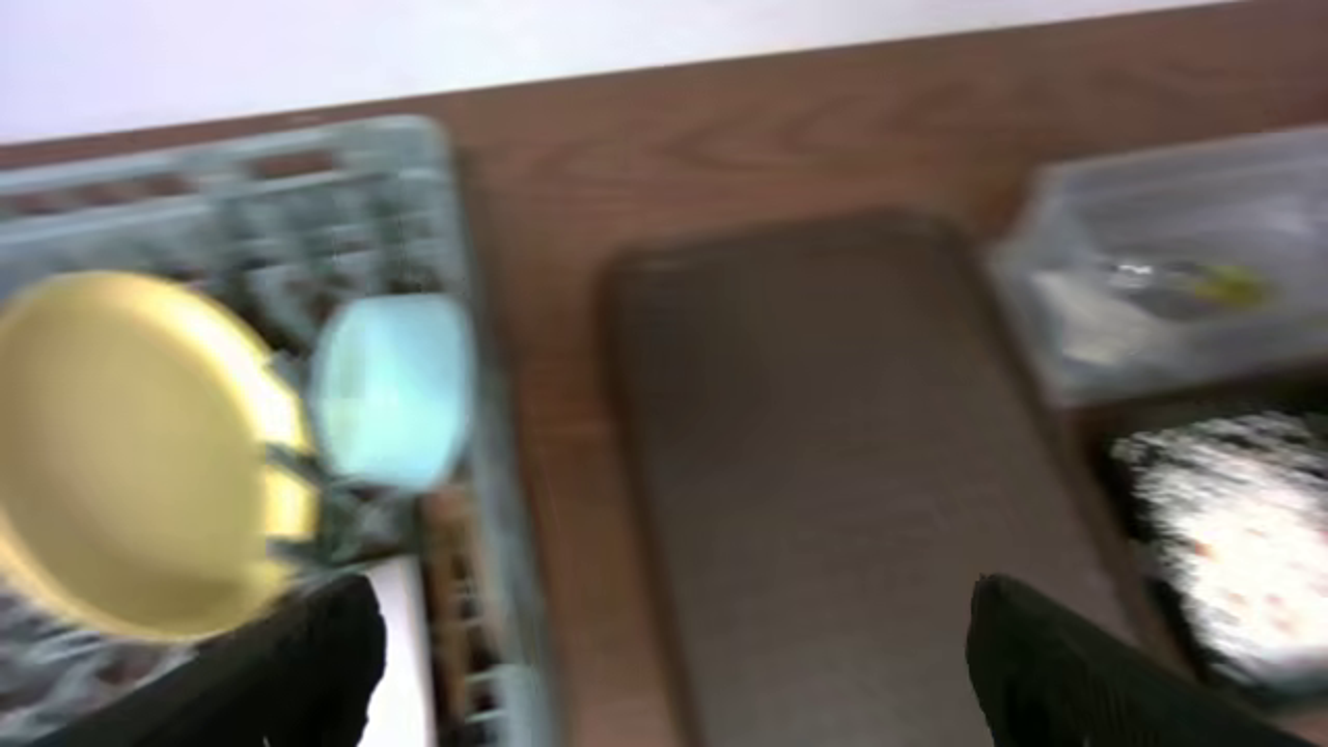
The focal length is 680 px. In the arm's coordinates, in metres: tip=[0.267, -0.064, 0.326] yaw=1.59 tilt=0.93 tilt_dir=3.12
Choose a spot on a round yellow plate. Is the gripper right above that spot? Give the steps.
Round yellow plate: at (150, 501)
Going straight down, the gripper lands at: (631, 690)
Gap right in the picture ≈ -0.251 m
Gap up in the picture ≈ 0.083 m
Picture right, in the arm's axes = (cos(yaw), sin(yaw)) = (cos(1.59), sin(1.59)) = (-0.019, 1.000)
Picture up, in the arm's axes = (-sin(yaw), cos(yaw)) = (-1.000, -0.019)
Move = gap right × picture right + gap up × picture up = -0.251 × (-0.019, 1.000) + 0.083 × (-1.000, -0.019) = (-0.078, -0.253) m
Target = tip + move = (0.267, -0.064) + (-0.078, -0.253) = (0.189, -0.317) m
Length of the move = √((-0.078)² + (-0.253)²) = 0.265 m
Lined up (within 0.02 m)? 0.265 ≥ 0.02, so no
